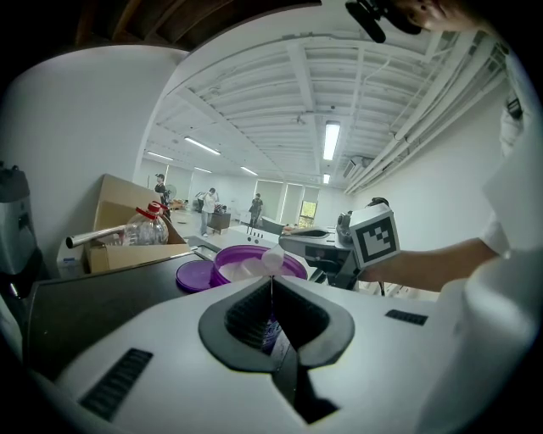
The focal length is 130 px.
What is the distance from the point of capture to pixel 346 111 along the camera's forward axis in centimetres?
135.7

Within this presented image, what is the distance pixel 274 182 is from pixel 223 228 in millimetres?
2424

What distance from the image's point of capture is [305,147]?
2850mm

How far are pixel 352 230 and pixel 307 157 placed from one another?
3711mm

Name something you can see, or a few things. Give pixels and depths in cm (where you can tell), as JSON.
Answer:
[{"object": "tub", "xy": [255, 265], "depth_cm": 25.6}, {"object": "scoop", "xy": [273, 258]}]

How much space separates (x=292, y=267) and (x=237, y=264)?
11.4cm

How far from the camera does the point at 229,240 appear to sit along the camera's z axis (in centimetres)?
320.6

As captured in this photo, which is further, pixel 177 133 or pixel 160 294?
pixel 177 133

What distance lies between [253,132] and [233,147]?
1105 mm

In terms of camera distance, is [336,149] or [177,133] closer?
[336,149]

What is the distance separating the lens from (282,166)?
171.54 inches

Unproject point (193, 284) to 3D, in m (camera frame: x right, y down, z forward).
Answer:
(-0.212, 0.196, 0.300)

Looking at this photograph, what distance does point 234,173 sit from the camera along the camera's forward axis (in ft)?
15.356

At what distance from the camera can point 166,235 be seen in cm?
59.8

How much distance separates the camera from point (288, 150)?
320.9 cm

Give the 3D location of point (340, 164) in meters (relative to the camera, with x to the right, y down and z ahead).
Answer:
(1.949, -1.386, 3.158)

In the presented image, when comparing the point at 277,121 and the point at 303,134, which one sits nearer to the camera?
the point at 277,121

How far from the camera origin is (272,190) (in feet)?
15.073
